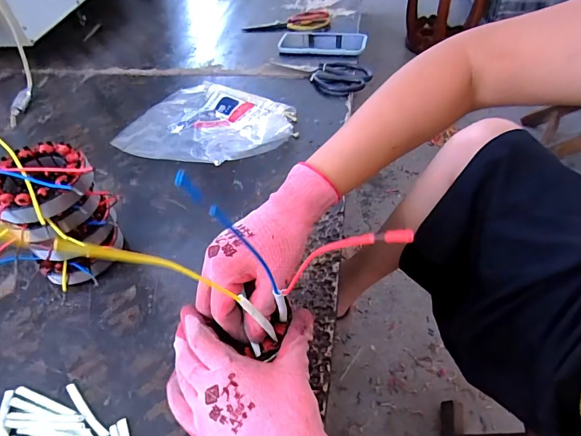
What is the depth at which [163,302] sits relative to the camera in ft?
1.29

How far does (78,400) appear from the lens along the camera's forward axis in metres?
0.32

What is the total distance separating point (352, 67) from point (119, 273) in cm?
51.4

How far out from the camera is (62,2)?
0.84 m

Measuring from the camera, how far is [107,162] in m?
0.56

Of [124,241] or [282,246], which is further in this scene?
[124,241]

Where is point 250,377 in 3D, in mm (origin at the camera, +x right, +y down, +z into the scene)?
(-29, 114, 273)

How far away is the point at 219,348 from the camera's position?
28.8 cm

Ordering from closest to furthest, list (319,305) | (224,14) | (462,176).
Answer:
(319,305) → (462,176) → (224,14)

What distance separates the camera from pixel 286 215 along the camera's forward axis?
11.91 inches

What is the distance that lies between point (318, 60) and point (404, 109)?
1.388ft

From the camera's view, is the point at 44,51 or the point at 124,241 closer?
the point at 124,241

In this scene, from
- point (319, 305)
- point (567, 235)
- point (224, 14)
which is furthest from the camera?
point (224, 14)

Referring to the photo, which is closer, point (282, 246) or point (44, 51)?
point (282, 246)

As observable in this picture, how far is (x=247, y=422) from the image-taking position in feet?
0.85

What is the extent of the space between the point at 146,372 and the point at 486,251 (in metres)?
0.44

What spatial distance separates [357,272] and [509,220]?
30.7 cm

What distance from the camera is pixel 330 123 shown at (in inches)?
22.51

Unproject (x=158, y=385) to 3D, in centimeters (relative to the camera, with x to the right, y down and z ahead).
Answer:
(-11.5, 14.6, 33.3)

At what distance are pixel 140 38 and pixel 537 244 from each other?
864 mm

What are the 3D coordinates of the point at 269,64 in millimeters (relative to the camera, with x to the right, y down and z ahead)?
(-40, -289, 715)

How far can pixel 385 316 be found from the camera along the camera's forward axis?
37.97 inches

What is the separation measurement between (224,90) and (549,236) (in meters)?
0.51
